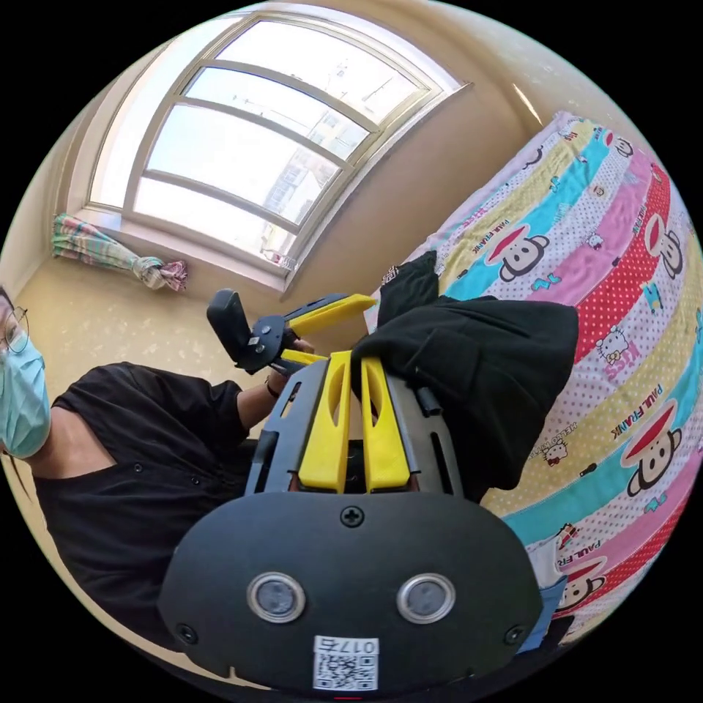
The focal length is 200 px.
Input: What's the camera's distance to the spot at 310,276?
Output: 136 centimetres
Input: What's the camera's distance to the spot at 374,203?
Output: 99 centimetres
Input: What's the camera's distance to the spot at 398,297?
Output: 78 centimetres
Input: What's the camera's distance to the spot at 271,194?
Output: 102 centimetres
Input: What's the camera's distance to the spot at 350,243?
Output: 119 centimetres
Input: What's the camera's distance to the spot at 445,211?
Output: 100 centimetres
